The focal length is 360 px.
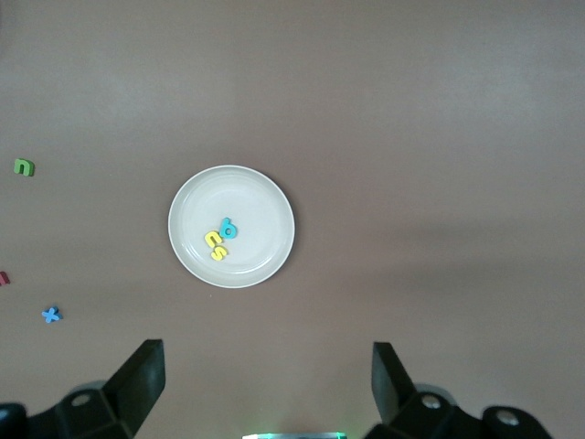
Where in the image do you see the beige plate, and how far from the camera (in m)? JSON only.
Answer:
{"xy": [265, 197], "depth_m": 0.560}

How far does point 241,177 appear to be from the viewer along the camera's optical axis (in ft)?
1.810

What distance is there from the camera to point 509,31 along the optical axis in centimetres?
51.9

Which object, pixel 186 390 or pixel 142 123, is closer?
pixel 142 123

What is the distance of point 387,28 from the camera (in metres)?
0.518

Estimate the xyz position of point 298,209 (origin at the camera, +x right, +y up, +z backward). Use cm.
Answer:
(0.6, 1.8, -57.3)

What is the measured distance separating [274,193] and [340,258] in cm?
15.5

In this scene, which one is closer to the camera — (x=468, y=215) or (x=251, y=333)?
(x=468, y=215)

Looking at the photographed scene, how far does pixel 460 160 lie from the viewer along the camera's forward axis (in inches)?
21.93

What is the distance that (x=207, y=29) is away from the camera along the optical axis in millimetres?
518

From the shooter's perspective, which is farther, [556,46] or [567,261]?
[567,261]

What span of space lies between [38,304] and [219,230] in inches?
13.73

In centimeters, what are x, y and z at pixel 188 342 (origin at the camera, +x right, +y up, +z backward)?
(-18.7, -21.5, -62.2)

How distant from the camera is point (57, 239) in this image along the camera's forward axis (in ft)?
1.915

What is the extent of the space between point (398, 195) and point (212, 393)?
48.3cm

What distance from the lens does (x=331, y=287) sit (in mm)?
600

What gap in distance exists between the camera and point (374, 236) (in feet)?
1.910

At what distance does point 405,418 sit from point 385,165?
49.5 cm
